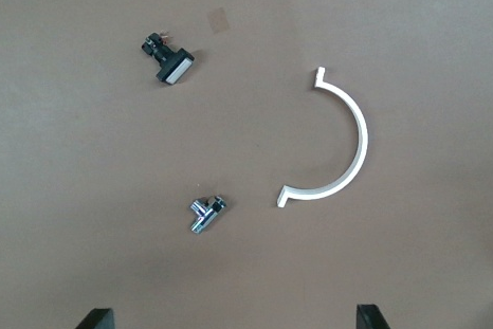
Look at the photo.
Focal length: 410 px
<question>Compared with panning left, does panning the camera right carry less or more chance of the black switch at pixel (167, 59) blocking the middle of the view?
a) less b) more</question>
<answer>a</answer>
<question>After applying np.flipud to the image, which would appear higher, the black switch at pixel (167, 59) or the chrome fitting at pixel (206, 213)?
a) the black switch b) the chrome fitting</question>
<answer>b</answer>
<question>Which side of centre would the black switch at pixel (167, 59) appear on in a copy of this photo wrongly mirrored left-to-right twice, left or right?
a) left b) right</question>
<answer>a</answer>
